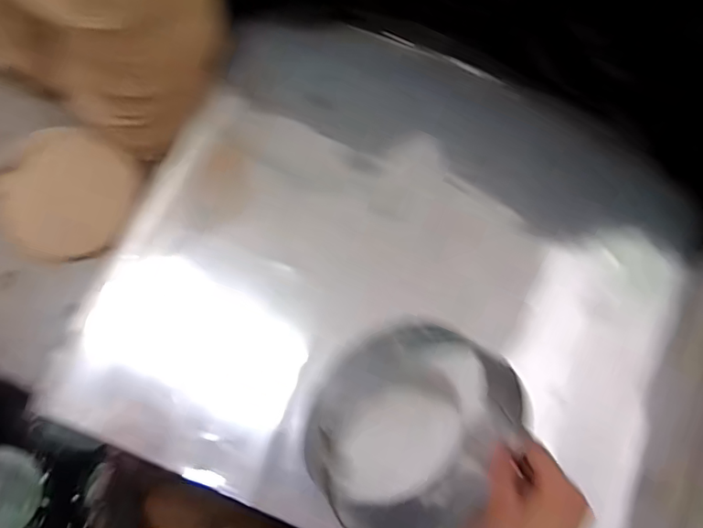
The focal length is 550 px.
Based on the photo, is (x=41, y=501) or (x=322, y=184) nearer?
(x=322, y=184)

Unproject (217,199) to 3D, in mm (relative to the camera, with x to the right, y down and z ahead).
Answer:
(-153, -73, 608)

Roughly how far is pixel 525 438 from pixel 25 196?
55.7 centimetres

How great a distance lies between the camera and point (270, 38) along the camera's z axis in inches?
23.08

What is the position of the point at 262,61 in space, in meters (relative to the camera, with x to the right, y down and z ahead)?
(-0.098, -0.220, 0.592)

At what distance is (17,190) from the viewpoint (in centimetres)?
57.3

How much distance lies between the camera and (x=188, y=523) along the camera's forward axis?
486 millimetres

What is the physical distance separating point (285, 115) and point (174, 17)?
6.03 inches

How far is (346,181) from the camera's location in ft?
2.04

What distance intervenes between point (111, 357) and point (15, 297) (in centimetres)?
11.8

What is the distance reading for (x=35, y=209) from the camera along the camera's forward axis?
1.855ft

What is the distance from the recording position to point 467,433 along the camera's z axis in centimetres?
53.2

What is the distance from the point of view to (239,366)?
60.6 cm

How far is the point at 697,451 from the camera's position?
1.757ft

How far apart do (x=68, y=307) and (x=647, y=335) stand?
57.6 cm

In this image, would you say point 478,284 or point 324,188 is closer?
point 478,284

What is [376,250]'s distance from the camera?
0.62 m

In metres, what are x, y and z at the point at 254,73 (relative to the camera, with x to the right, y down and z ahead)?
(-0.107, -0.208, 0.594)

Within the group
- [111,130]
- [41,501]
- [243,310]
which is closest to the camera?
[111,130]

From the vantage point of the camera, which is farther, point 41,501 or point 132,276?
point 41,501

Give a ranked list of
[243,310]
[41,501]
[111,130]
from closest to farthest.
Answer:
[111,130], [243,310], [41,501]

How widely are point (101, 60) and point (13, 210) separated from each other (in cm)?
19.3

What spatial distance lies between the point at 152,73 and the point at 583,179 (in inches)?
20.06
